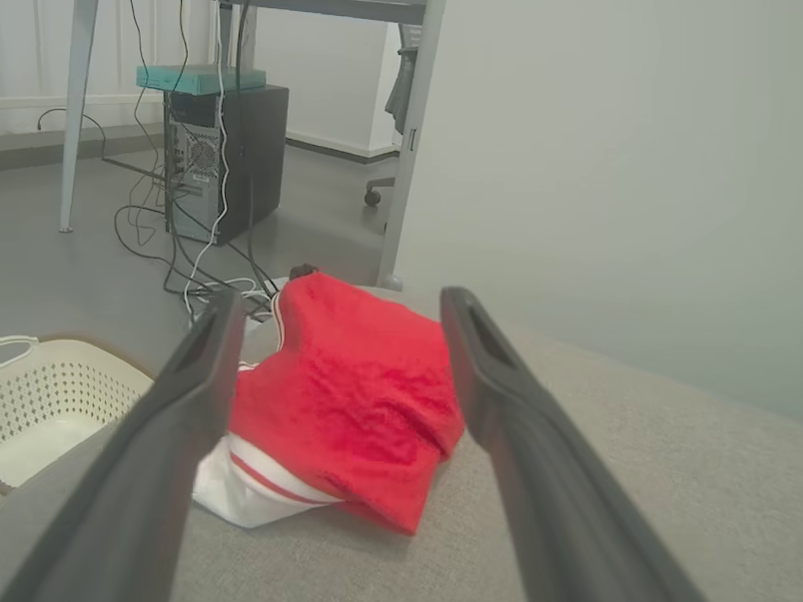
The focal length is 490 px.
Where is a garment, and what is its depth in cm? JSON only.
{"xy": [343, 395], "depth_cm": 26.0}
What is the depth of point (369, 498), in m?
0.233
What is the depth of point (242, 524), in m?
0.255
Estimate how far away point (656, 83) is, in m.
0.612
